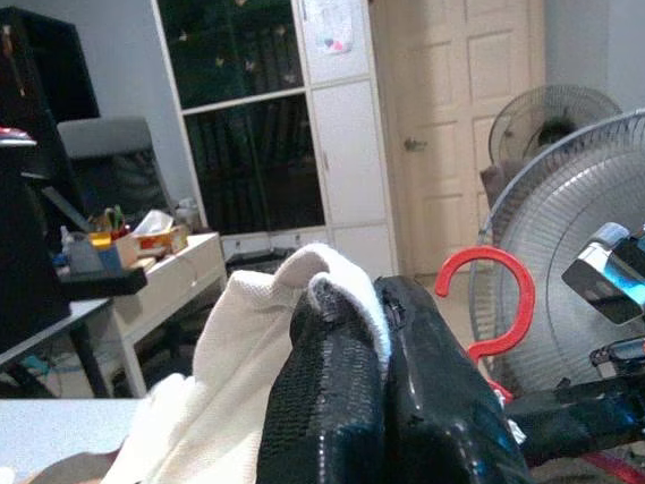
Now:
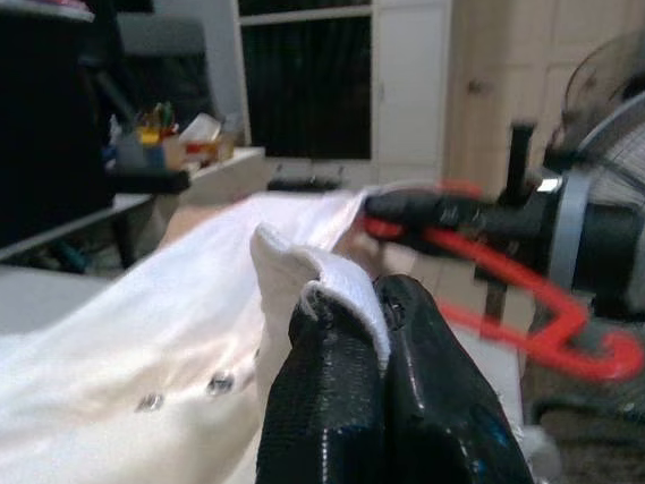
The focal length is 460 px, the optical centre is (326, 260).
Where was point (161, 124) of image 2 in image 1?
[112, 225]
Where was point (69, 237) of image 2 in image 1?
[27, 351]
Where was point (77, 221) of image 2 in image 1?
[34, 336]
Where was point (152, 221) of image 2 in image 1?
[111, 323]
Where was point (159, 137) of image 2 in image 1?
[111, 240]
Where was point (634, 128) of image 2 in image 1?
[536, 187]
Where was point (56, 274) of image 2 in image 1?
[13, 399]
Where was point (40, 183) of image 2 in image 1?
out of view
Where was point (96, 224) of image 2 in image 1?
[54, 337]
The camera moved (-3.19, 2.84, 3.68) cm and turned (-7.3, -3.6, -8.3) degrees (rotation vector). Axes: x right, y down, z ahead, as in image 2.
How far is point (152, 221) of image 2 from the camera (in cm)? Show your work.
In image 1: (111, 323)
Lens distortion: small
Corrected for the turn = (111, 323) rotated by (7.3, 3.6, 8.3) degrees = (144, 235)
Parallax in y = 235 − 221 = 14 px
Pixels from centre = 235 − 260 = -25 px
Depth = (focal length × move down − pixels from centre × move ahead) / parallax = (460 × 2.84 − (-25) × 3.68) / 14 = (1306.4 − (-92)) / 14 = 1398.4 / 14 = 99.9 cm
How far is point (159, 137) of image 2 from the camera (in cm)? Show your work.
In image 1: (111, 240)
Lens distortion: small
Corrected for the turn = (111, 240) rotated by (7.3, 3.6, 8.3) degrees = (151, 153)
Parallax in y = 153 − 137 = 16 px
Pixels from centre = 153 − 260 = -107 px
Depth = (focal length × move down − pixels from centre × move ahead) / parallax = (460 × 2.84 − (-107) × 3.68) / 16 = (1306.4 − (-393.76)) / 16 = 1700.16 / 16 = 106.3 cm
